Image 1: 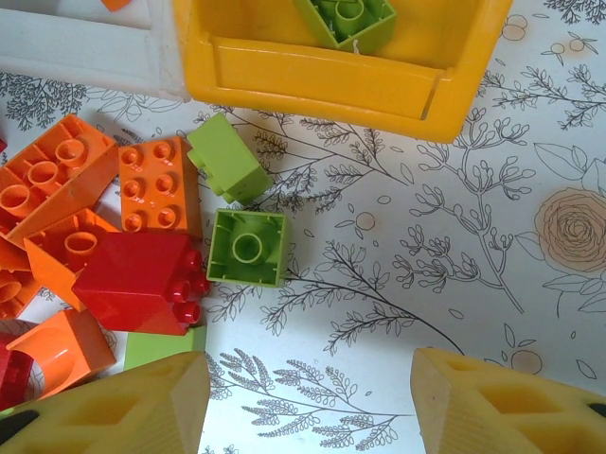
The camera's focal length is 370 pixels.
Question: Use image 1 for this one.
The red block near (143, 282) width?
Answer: Width-wise, the red block near (143, 282) comes in at 5.3 cm.

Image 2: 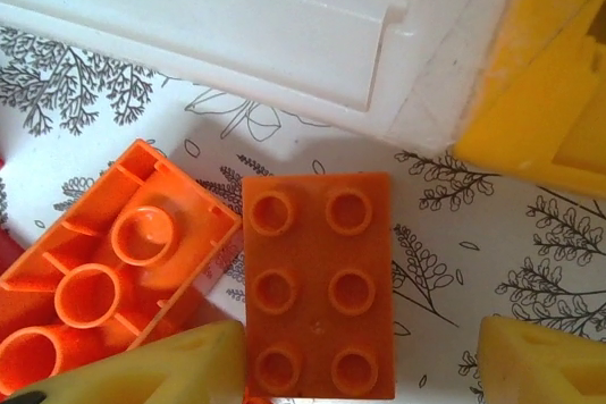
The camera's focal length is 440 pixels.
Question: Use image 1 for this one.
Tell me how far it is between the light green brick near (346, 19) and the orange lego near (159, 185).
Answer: The real-world distance between the light green brick near (346, 19) and the orange lego near (159, 185) is approximately 11.5 cm.

